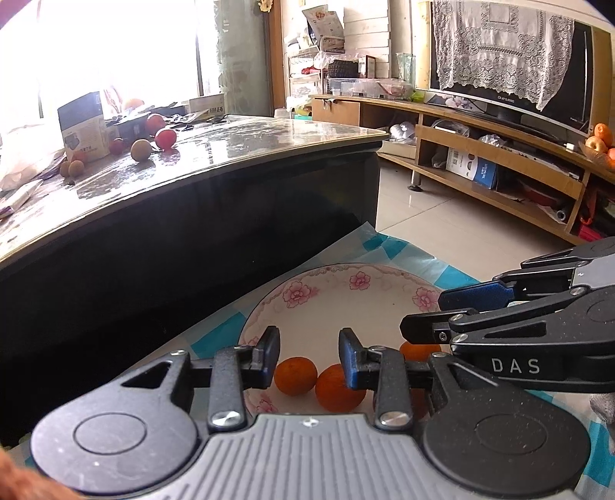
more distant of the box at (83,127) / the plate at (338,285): the box
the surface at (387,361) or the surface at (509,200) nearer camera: the surface at (387,361)
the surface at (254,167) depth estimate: 214 mm
